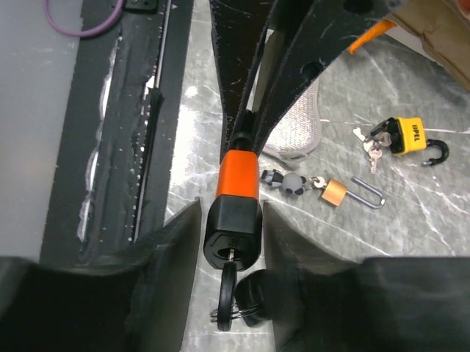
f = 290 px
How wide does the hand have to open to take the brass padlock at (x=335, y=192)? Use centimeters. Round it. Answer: 3 centimeters
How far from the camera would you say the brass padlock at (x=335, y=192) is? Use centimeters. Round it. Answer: 38 centimeters
